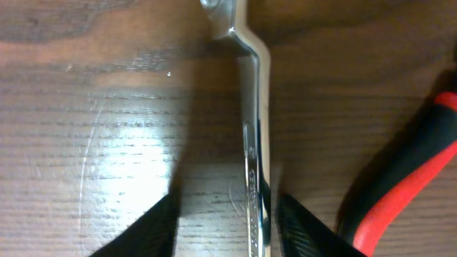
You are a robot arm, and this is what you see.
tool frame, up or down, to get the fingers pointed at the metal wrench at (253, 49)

up

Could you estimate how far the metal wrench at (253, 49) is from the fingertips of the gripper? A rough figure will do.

0.06 m

